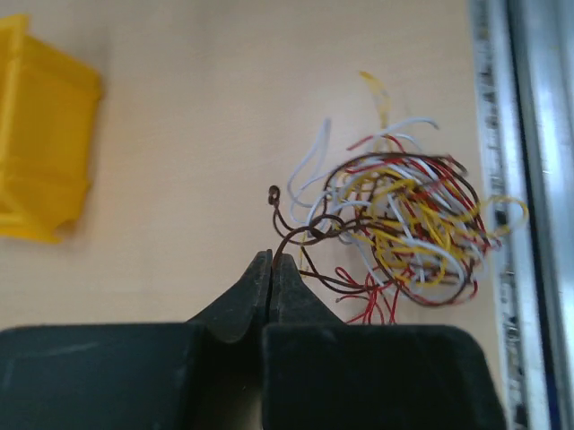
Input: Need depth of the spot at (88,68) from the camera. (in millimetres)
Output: 328mm
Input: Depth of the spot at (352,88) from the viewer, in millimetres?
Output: 257mm
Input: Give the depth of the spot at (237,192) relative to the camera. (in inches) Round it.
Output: 11in
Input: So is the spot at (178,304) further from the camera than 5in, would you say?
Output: Yes
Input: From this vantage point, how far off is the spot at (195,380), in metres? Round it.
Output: 0.04m
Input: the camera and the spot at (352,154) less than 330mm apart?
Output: Yes
